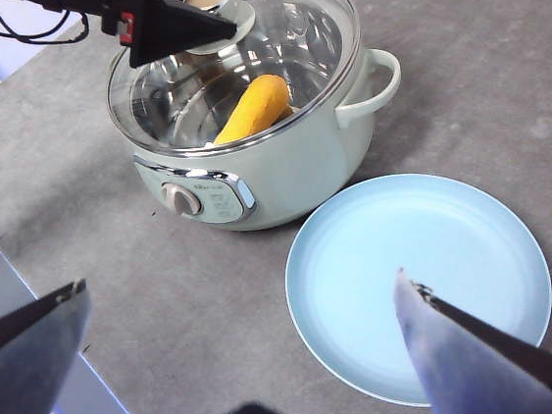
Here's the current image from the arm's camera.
### Which way is the plate at <474, 266> from the fingertips, left or right, and how far? Answer in cm.
Right: 18.8cm

### Please report the distance between the lens and the plate at <474, 266>. Answer in cm.
~36.6cm

